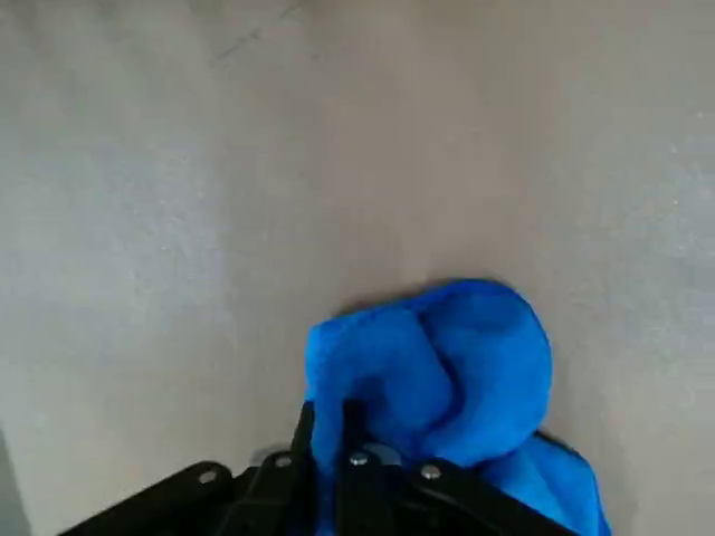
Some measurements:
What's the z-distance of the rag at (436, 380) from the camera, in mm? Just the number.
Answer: 144
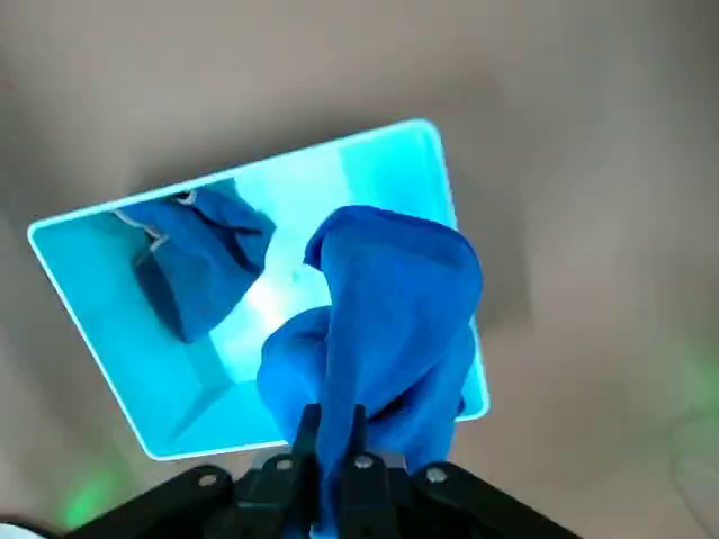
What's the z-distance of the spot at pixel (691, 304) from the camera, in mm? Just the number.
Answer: 406
